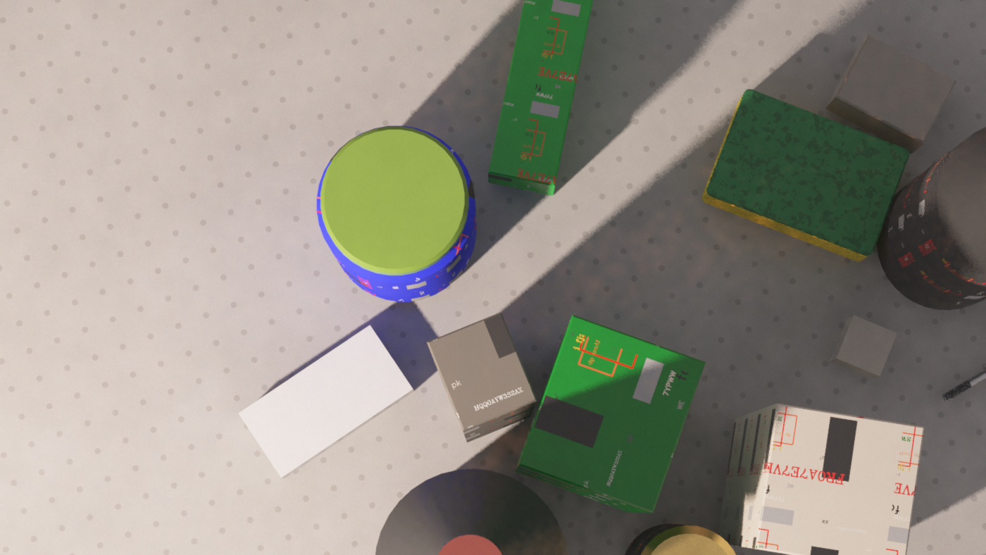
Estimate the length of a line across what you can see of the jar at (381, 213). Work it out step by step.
Actual size ~ 8.1 cm
Endpoints: (317, 213), (475, 213)
Size in pixels = 475 - 317 = 158 px
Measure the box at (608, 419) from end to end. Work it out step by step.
Actual size ~ 8.2 cm
Endpoints: (582, 495), (638, 338)
Size in pixels = sqrt((638 - 582)**2 + (495 - 338)**2) = 167 px
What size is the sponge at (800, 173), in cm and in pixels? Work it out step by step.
Actual size ~ 9.7 cm
Endpoints: (722, 143), (889, 208)
Size in pixels = sqrt((889 - 722)**2 + (208 - 143)**2) = 179 px
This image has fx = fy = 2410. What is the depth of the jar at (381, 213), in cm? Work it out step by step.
Depth = focal length * actual size / size in pixels = 2410 * 8.1 / 158 = 123.6 cm
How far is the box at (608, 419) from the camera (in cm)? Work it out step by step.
Depth = focal length * actual size / size in pixels = 2410 * 8.2 / 167 = 118.3 cm
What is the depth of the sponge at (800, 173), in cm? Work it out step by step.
Depth = focal length * actual size / size in pixels = 2410 * 9.7 / 179 = 130.6 cm
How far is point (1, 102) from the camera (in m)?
1.345
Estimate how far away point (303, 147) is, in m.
1.343
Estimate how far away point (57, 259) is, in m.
1.337
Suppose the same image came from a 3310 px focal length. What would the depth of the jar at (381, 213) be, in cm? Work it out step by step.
Depth = focal length * actual size / size in pixels = 3310 * 8.1 / 158 = 169.7 cm
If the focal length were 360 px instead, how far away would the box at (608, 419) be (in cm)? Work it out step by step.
Depth = focal length * actual size / size in pixels = 360 * 8.2 / 167 = 17.7 cm
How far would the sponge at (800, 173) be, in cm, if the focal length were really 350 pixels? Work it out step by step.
Depth = focal length * actual size / size in pixels = 350 * 9.7 / 179 = 19.0 cm
